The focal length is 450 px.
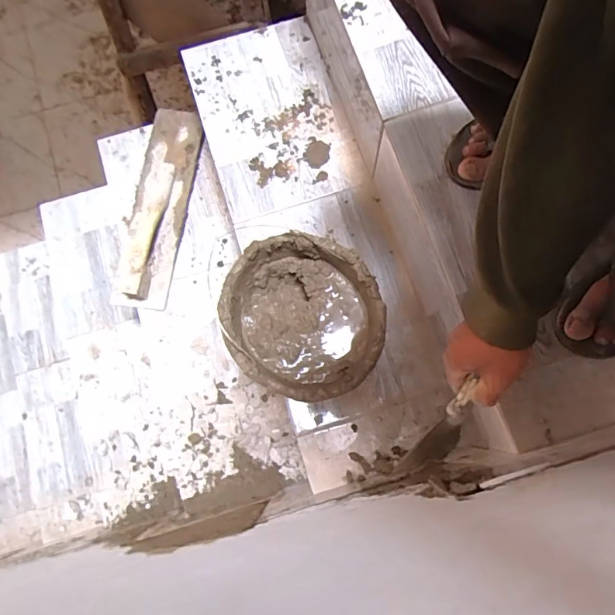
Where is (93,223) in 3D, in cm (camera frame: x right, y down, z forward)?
(-57.4, -22.4, 119.8)

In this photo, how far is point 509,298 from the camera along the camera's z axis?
38.0 centimetres

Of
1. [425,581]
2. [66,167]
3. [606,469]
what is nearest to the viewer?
[425,581]

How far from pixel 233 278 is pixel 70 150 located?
1834 mm

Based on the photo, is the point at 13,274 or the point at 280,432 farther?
the point at 13,274

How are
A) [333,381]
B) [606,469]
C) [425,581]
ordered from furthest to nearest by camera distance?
[333,381] > [606,469] > [425,581]

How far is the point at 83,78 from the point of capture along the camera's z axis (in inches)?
82.65

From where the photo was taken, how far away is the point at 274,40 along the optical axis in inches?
35.89

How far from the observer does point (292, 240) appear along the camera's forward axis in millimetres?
660

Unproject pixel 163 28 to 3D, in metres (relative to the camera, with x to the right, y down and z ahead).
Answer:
(-0.455, -0.881, 1.411)

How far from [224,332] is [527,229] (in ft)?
1.339

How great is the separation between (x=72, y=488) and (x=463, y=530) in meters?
1.244

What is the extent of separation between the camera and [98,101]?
208.5 cm

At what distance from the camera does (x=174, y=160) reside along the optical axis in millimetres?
1023

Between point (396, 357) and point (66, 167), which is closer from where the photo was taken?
point (396, 357)

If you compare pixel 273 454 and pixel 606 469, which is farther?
pixel 273 454

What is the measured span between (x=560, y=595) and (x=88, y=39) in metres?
2.660

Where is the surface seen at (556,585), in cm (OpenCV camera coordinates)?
(14.1, 15.8, 25.3)

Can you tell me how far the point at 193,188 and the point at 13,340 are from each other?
0.790 meters

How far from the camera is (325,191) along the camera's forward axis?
0.840 m

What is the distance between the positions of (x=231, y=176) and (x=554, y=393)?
64.3 centimetres

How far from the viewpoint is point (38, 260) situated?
1.414 meters

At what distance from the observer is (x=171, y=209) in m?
1.002
